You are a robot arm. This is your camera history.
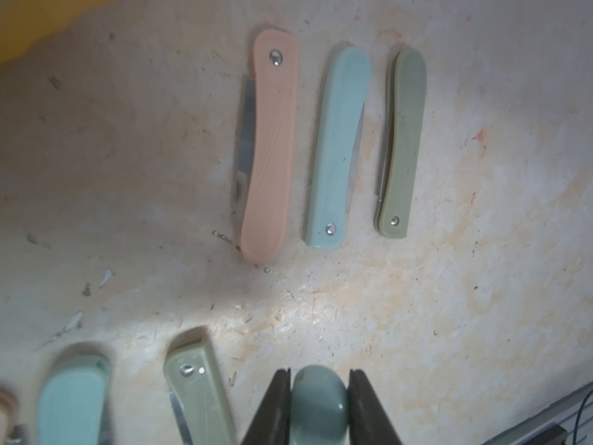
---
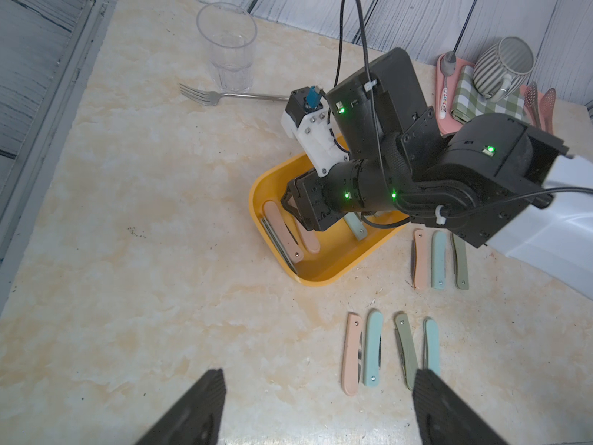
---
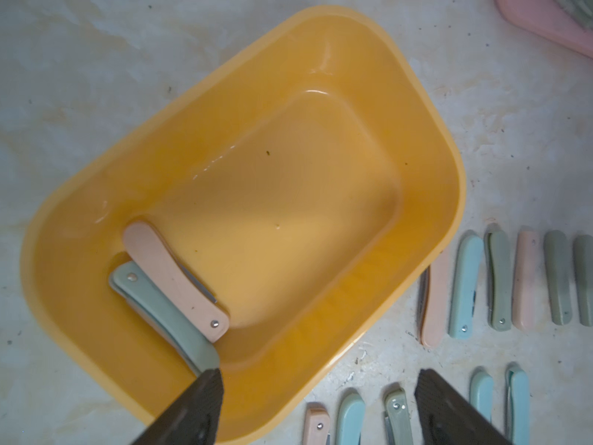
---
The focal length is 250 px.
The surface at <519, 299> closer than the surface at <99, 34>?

No.

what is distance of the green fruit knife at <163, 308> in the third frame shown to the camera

17.9 cm.

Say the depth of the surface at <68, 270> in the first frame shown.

10.2 cm.

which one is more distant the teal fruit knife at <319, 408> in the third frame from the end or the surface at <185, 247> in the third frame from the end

The surface at <185, 247> in the third frame from the end.

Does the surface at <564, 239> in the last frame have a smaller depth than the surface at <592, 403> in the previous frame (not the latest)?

Yes.

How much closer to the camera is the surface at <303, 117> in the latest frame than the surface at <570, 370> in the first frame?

8.6 cm.

